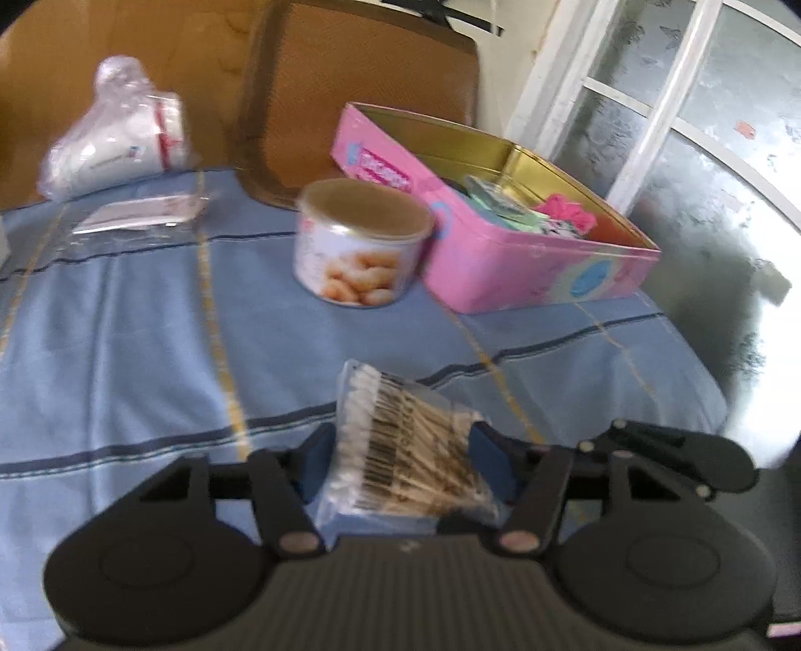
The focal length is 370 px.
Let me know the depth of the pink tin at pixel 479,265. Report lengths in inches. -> 9.1 inches
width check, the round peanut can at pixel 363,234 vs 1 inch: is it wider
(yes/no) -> yes
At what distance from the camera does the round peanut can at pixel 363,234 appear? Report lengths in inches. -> 7.7 inches
